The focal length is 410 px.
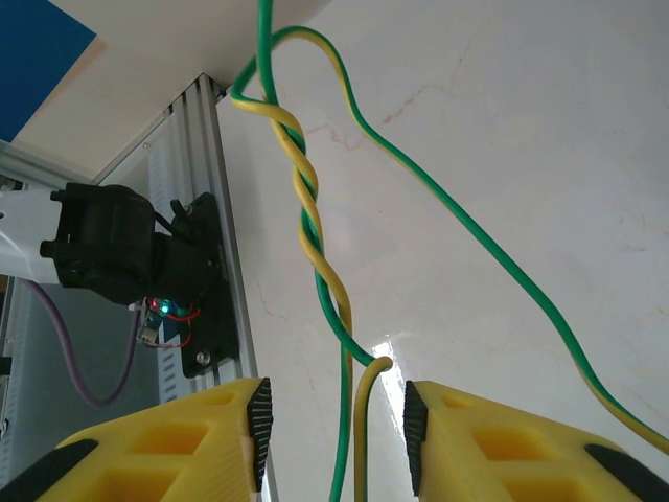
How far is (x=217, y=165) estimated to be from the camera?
487 millimetres

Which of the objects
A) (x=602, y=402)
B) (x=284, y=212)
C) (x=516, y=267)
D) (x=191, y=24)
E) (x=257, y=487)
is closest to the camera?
(x=257, y=487)

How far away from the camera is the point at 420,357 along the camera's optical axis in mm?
279

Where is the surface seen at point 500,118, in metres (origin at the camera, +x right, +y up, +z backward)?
(0.122, 0.096, -0.296)

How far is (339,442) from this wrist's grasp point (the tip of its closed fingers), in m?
0.203

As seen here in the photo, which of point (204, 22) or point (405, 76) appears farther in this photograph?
point (204, 22)

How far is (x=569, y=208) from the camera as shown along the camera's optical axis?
0.252 metres

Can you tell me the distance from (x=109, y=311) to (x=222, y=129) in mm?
279

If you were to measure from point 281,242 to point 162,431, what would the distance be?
0.320m

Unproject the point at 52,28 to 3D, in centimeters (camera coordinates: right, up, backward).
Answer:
(-32.7, 26.0, -47.6)

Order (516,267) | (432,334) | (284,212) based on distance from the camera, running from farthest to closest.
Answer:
1. (284,212)
2. (432,334)
3. (516,267)

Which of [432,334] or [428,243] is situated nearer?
[432,334]

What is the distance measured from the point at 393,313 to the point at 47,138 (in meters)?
0.589

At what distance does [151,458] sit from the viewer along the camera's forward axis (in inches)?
2.38

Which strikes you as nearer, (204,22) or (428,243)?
(428,243)

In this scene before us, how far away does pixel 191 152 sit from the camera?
53.3 cm

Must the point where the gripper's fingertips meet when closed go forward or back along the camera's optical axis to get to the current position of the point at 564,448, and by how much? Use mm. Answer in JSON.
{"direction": "back", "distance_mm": 31}

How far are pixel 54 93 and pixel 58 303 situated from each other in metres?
0.309

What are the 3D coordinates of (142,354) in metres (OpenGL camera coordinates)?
(-0.215, -0.117, -0.464)

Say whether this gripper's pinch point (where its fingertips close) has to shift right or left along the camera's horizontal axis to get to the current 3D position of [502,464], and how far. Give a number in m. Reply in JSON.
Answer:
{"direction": "right", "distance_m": 0.024}

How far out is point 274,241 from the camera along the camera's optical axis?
15.54 inches

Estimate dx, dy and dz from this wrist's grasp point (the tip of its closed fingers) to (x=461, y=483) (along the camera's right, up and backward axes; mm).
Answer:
(17, 1, 37)

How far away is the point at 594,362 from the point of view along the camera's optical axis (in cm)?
22.2

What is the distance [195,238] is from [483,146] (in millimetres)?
289

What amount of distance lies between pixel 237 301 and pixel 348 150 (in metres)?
0.177

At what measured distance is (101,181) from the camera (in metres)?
0.666

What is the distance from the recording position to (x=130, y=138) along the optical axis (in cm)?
63.7
